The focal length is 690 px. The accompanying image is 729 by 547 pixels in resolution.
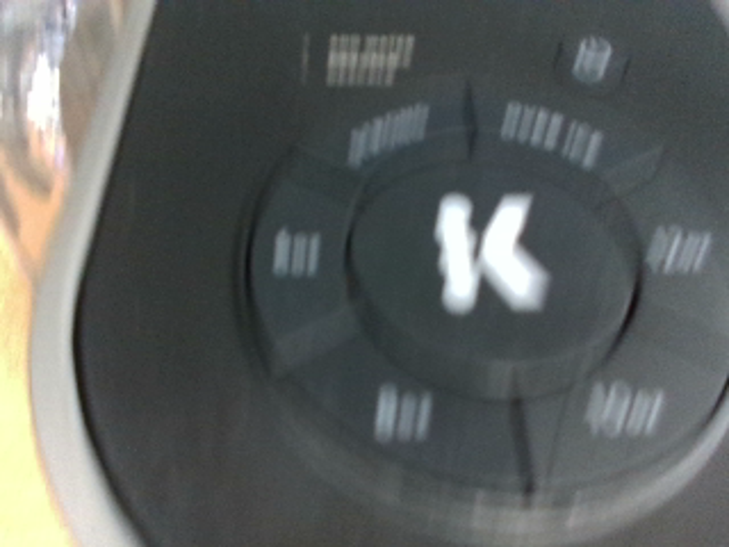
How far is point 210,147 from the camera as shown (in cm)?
10.7

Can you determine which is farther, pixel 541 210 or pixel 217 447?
pixel 541 210

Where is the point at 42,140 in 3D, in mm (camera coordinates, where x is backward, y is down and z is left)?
(-178, -34, 85)

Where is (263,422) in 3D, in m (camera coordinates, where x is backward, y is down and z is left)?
(-0.081, 0.017, 0.013)

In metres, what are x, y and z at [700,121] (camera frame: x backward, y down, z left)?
(-0.113, -0.024, -0.052)

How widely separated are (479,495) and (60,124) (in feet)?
0.49

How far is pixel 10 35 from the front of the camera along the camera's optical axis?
0.582 ft

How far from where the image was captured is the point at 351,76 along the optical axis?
118 mm

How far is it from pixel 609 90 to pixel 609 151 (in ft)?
0.05

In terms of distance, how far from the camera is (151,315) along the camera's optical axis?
89 mm

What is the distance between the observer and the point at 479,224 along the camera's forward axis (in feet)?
0.32

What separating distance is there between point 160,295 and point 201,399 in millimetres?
17

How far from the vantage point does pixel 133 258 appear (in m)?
0.09

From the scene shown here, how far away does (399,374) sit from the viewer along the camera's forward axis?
8.4 cm

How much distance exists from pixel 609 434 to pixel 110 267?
66 mm

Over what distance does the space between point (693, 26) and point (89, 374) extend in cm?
11.9

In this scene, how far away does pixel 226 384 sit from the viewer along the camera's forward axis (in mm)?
83

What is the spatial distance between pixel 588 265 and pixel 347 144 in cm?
4.0

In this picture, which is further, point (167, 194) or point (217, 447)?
point (167, 194)

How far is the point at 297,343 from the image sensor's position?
0.284 ft
